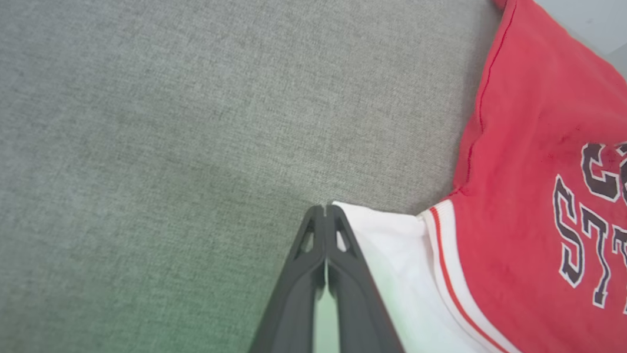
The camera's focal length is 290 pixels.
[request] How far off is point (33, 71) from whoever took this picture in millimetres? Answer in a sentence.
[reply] The distance between the lens and point (33, 71) is 123 millimetres.
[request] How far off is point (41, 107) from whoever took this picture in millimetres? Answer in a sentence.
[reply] The distance between the lens and point (41, 107) is 120 millimetres.
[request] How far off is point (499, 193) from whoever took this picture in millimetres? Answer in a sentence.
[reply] The distance between the lens and point (499, 193) is 158 millimetres.
